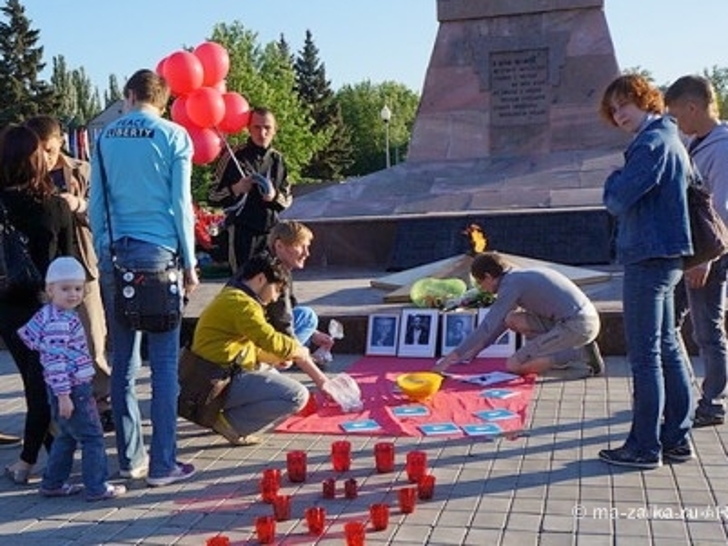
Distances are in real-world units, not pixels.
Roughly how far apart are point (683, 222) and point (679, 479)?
108cm

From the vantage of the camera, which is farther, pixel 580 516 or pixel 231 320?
pixel 231 320

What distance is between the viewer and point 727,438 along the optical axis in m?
4.18

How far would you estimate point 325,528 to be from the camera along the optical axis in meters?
3.23

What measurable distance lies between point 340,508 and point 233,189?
305 cm

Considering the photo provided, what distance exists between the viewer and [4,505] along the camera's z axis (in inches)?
141

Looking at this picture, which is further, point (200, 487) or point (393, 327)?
point (393, 327)

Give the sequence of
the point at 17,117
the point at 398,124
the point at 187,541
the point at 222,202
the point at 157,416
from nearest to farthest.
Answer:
the point at 187,541 → the point at 157,416 → the point at 222,202 → the point at 17,117 → the point at 398,124

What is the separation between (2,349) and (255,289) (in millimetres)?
4131

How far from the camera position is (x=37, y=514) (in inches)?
137

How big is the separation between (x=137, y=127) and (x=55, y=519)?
1673 mm

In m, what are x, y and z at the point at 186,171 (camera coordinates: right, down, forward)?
(-0.77, -0.44, 3.63)

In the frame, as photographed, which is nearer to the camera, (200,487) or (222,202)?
(200,487)

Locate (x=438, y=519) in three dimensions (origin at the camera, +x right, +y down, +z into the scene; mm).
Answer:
(285, 951, 3281)

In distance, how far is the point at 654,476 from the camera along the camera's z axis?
368cm

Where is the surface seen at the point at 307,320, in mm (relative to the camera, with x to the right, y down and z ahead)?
(-397, 332, 5929)

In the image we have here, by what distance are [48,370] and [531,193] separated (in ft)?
27.7

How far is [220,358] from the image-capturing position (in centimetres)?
420

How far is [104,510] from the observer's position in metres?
3.50

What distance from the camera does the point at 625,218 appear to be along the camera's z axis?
3.66 meters

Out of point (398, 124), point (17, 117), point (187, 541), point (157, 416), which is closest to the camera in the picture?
point (187, 541)

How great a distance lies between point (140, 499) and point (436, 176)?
30.5ft

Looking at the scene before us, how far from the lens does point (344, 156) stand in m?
53.0
